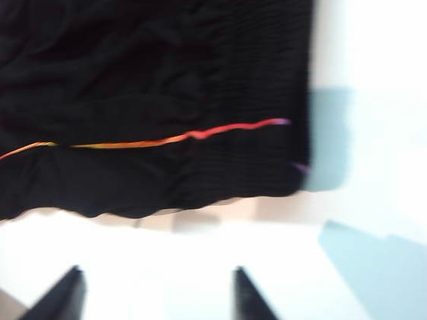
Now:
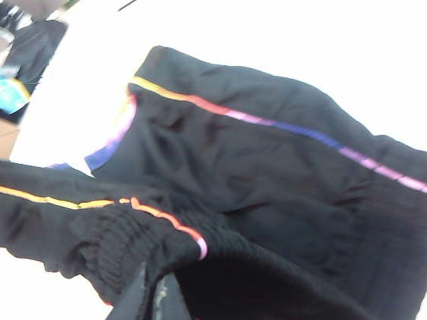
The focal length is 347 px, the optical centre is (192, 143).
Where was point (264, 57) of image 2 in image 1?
out of view
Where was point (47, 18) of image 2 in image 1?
out of view
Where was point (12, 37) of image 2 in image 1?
out of view
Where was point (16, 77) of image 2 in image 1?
out of view
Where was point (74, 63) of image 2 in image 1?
out of view
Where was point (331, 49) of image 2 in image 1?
out of view
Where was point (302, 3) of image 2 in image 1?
out of view
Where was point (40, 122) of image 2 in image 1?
out of view
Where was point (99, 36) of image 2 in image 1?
out of view
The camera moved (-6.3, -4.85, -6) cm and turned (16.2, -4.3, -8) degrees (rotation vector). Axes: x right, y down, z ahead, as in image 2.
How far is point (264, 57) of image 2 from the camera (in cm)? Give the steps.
Match in image 1: out of view, so can't triangulate
Estimated depth ≈ 35.2 cm
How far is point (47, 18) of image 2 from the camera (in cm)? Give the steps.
Match in image 1: out of view, so can't triangulate
Estimated depth ≈ 96.8 cm
